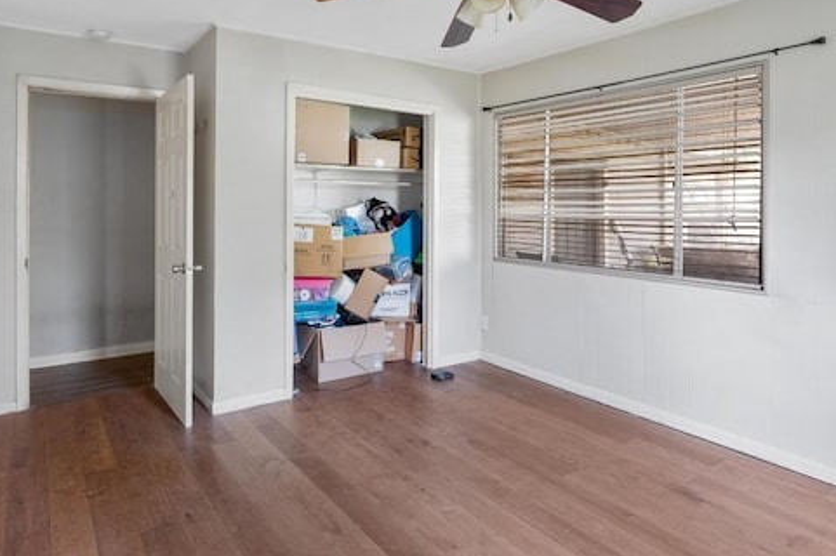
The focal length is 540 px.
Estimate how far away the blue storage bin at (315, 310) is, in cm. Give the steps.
Edge pixels: (293, 313), (337, 310)
True size ≈ 32.0 cm
Apparent size = √((337 − 293)² + (313 − 310)²) = 44 px
Depth = focal length × true size / apparent size = 540 × 32.0 / 44 = 392.7 cm
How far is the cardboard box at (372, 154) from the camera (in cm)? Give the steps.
Edge pixels: (350, 151), (400, 154)
True size ≈ 38.8 cm
Apparent size = √((400 − 350)² + (154 − 151)²) = 50 px
Depth = focal length × true size / apparent size = 540 × 38.8 / 50 = 419.0 cm
